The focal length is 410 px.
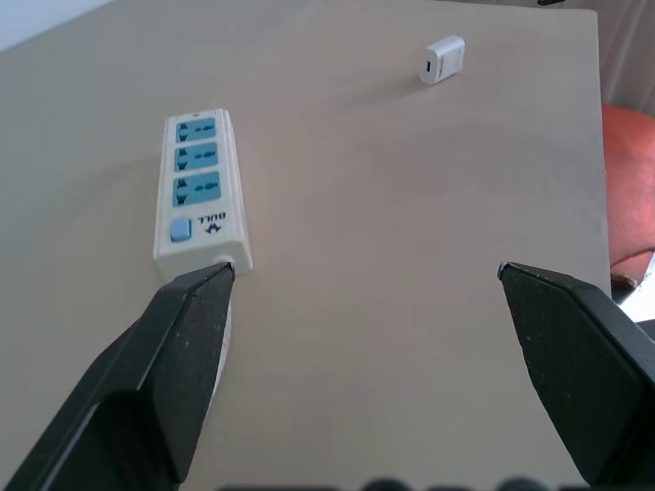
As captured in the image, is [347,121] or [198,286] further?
[347,121]

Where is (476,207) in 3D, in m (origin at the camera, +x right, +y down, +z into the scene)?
(0.114, -0.031, 0.309)

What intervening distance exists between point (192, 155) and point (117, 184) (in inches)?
4.03

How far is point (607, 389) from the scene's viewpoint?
64mm

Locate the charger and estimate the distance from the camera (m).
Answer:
(442,58), 0.413 m

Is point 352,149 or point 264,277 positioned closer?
point 264,277

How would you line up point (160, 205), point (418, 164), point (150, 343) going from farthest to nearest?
point (418, 164) → point (160, 205) → point (150, 343)

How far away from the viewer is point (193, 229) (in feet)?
0.81

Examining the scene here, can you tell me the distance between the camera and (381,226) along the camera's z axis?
30.1 centimetres

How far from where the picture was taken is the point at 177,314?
0.07 meters

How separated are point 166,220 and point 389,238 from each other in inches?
5.97

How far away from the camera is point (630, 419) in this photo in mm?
59

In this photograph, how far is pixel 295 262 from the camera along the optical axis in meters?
0.28

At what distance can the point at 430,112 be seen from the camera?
404mm

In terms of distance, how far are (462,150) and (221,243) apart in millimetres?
233

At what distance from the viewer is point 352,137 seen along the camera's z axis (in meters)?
0.39

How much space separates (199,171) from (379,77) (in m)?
0.27

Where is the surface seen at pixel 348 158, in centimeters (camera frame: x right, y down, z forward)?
(1.8, -8.0, 36.4)
